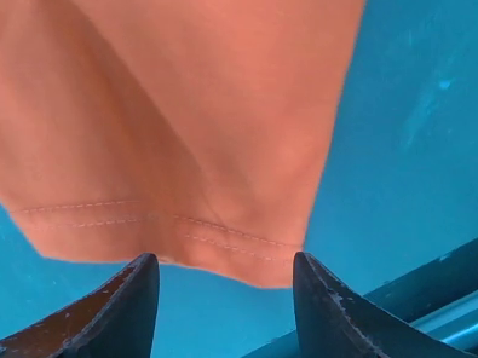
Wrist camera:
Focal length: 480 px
**Question:** Give the horizontal offset in the image from the fingertips to the orange t-shirt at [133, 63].
**Answer:** 32 millimeters left

**Question:** Looking at this photo, what's the depth of the orange t-shirt?
**Answer:** 164 millimeters

